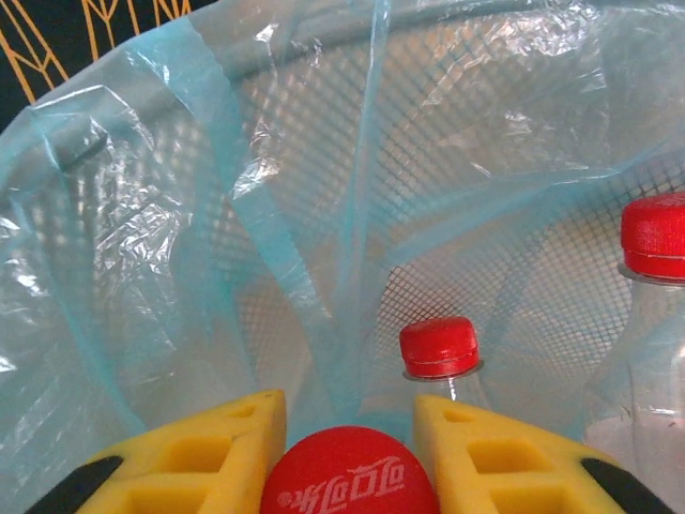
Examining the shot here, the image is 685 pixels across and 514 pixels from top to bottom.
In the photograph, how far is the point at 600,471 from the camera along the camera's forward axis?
0.06m

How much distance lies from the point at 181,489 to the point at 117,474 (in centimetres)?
1.0

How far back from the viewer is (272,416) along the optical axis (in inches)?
3.17

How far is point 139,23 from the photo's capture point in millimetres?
220

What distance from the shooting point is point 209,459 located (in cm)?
7.2

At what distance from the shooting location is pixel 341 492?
0.239 feet

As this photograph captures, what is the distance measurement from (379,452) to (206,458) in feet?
0.10

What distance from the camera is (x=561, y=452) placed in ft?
0.21

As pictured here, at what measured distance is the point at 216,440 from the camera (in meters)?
0.07

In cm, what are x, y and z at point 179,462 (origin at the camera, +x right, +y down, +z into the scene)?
(-2.7, 3.4, 7.1)

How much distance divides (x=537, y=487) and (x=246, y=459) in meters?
0.04

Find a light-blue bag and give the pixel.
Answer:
(161, 214)

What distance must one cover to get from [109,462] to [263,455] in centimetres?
2.4

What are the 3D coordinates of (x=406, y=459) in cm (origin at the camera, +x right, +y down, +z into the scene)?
(1.2, 3.8, 7.9)

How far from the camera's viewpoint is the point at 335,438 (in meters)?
0.09
